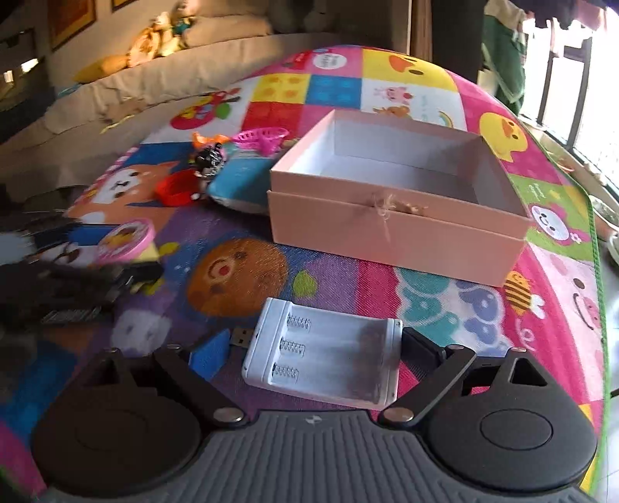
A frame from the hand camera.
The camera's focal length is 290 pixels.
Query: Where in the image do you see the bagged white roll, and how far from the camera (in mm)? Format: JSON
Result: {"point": null, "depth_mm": null}
Query: Tell which is farther away: the open pink box at 395,228 or the spot at pixel 92,163. Format: JSON
Result: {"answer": "spot at pixel 92,163"}
Query: Give the depth of the colourful play mat at 557,271 relative to the camera. [mm] No need to be exact. Format: JSON
Result: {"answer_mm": 235}
Query: How far does the camera sit from the white battery charger? [mm] No need to be exact. Format: JSON
Result: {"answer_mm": 118}
